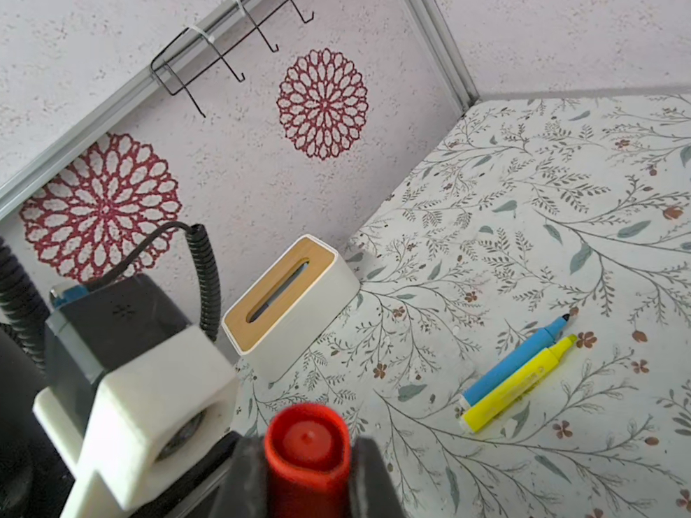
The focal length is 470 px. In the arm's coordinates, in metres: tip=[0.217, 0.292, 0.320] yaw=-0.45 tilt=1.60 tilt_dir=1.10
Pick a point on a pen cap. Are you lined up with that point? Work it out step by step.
Pen cap: at (307, 444)
Where the gripper would land if lowered straight down: (304, 465)
Error right in the image: about 0.007 m
Error up in the image: about -0.005 m (measured parallel to the ground, though from here the point appears above the landing spot)
Image right, in the arm's axes = (cos(yaw), sin(yaw)) = (cos(-0.45), sin(-0.45)) = (0.900, -0.435)
Image up, in the arm's axes = (-sin(yaw), cos(yaw)) = (0.435, 0.900)
Move = error right * image right + error up * image up = 0.007 * (0.900, -0.435) + (-0.005) * (0.435, 0.900) = (0.004, -0.008) m
Target = tip + move = (0.217, 0.292) + (0.004, -0.008) = (0.221, 0.284) m
Distance to move = sqrt(0.004^2 + (-0.008)^2) = 0.009 m
Lined up (within 0.02 m)? 0.009 < 0.02, so yes
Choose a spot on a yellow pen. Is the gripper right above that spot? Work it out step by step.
Yellow pen: at (531, 374)
Where the gripper would land if lowered straight down: (304, 465)
Error right in the image: about 0.036 m
Error up in the image: about 0.238 m
Image right, in the arm's axes = (cos(yaw), sin(yaw)) = (cos(-0.45), sin(-0.45)) = (0.900, -0.435)
Image up, in the arm's axes = (-sin(yaw), cos(yaw)) = (0.435, 0.900)
Move = error right * image right + error up * image up = 0.036 * (0.900, -0.435) + 0.238 * (0.435, 0.900) = (0.136, 0.199) m
Target = tip + move = (0.217, 0.292) + (0.136, 0.199) = (0.353, 0.491) m
Distance to move = sqrt(0.136^2 + 0.199^2) = 0.241 m
Lined up (within 0.02 m)? 0.241 >= 0.02, so no
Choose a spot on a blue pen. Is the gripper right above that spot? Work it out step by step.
Blue pen: at (549, 333)
Where the gripper would land if lowered straight down: (304, 465)
Error right in the image: about 0.067 m
Error up in the image: about 0.264 m
Image right, in the arm's axes = (cos(yaw), sin(yaw)) = (cos(-0.45), sin(-0.45)) = (0.900, -0.435)
Image up, in the arm's axes = (-sin(yaw), cos(yaw)) = (0.435, 0.900)
Move = error right * image right + error up * image up = 0.067 * (0.900, -0.435) + 0.264 * (0.435, 0.900) = (0.175, 0.208) m
Target = tip + move = (0.217, 0.292) + (0.175, 0.208) = (0.392, 0.500) m
Distance to move = sqrt(0.175^2 + 0.208^2) = 0.272 m
Lined up (within 0.02 m)? 0.272 >= 0.02, so no
